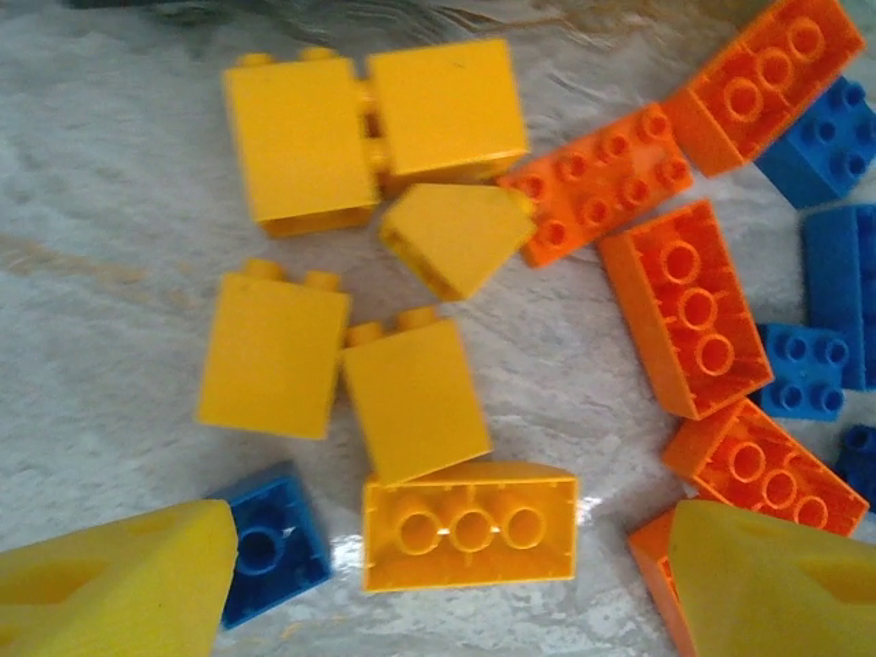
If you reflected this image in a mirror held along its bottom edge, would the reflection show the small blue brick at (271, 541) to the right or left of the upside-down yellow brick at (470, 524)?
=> left
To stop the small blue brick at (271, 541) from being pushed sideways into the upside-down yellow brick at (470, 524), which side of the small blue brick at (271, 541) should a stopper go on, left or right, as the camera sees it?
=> right
